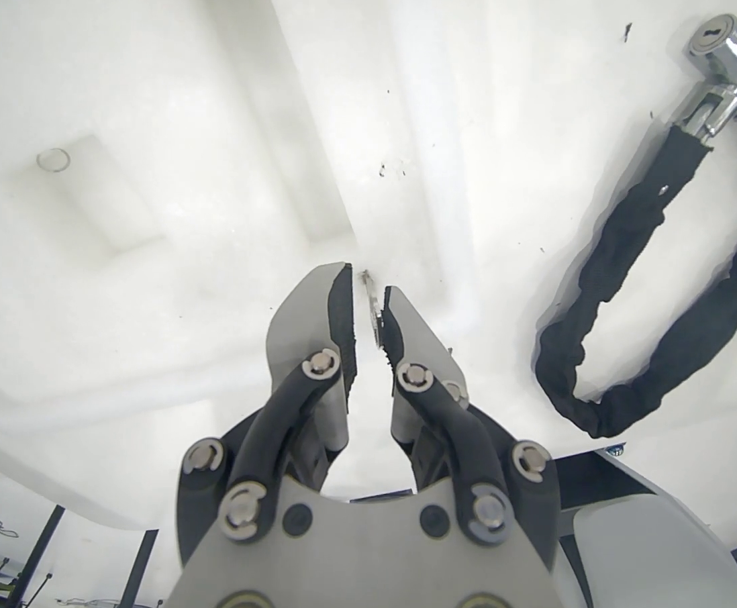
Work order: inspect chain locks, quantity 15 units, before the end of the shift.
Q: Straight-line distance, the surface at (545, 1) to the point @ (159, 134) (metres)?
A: 0.146 m
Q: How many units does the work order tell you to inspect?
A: 15 units
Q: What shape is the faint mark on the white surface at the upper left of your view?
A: It is a small circle.
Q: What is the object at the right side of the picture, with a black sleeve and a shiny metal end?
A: It is a fabric-covered chain lock, like one for a bike.
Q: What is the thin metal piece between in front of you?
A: It is between the two jaws of your gripper.
